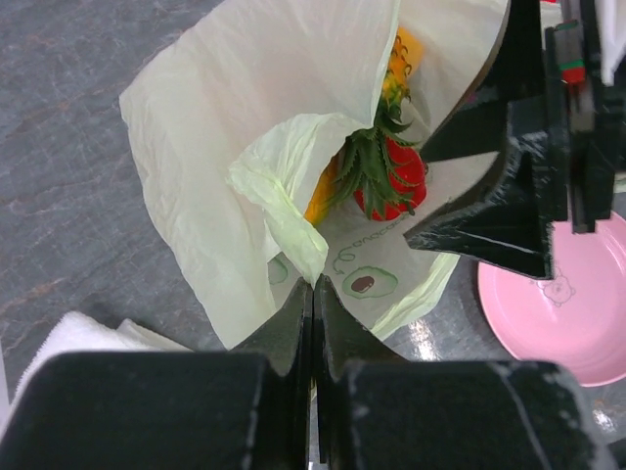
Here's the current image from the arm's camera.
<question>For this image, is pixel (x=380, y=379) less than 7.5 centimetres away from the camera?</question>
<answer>yes</answer>
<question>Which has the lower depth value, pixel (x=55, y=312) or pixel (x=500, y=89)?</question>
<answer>pixel (x=500, y=89)</answer>
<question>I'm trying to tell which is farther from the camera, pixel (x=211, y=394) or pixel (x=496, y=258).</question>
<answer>pixel (x=496, y=258)</answer>
